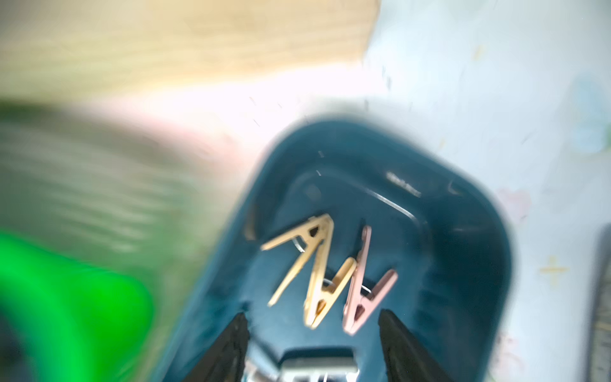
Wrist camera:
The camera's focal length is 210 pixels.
Are the jaws located left of the pale clothespin @ <359, 307> in this frame? Answer yes or no. Yes
Would moving the gripper left take it toward the dark teal tray @ <342, 170>? Answer yes or no. No
Suppose the gripper extends 10cm forward. Do the fingertips end up short of the point level with the pale clothespin @ <359, 307>? Answer yes or no. No
For moving the dark teal tray @ <342, 170> to the tan-yellow clothespin @ <315, 231>, state the direction in the image: up or down. Down
Is the gripper's fingertip position past the tan-yellow clothespin @ <315, 231> after moving 5cm forward? Answer yes or no. No
In this photo, would you say the pale clothespin @ <359, 307> is down or up from the dark teal tray @ <342, 170>? Down
